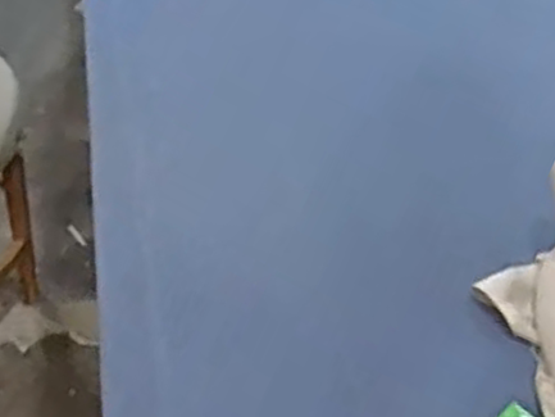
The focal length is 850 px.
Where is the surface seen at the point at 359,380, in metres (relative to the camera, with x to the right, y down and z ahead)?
(0.094, 0.199, 1.021)

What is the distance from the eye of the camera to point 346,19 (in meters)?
1.552

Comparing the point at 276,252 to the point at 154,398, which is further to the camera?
the point at 276,252

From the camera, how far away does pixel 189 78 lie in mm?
1353

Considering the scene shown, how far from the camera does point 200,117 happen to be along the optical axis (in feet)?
4.243

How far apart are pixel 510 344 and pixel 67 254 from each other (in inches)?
50.64

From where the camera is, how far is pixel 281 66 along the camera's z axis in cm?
143.6

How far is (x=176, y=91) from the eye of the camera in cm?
132.9

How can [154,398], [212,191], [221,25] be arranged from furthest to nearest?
[221,25] → [212,191] → [154,398]

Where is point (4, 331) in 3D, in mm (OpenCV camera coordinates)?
(-610, 274, 1879)

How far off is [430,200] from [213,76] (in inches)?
16.00

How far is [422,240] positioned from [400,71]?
0.391m

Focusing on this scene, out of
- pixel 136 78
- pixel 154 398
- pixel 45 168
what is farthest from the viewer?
pixel 45 168

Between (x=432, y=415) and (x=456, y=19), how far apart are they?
812 millimetres

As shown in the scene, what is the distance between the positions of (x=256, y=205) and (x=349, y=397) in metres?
0.300

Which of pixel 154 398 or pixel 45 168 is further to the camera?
pixel 45 168

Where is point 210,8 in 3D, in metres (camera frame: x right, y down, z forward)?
(-0.121, -0.364, 1.526)

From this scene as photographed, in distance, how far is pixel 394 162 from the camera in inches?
50.52

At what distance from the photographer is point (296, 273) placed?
1.117 m

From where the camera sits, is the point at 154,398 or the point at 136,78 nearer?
the point at 154,398

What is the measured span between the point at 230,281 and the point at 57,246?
44.37 inches

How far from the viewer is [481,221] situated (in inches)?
47.04

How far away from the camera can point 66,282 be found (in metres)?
2.029
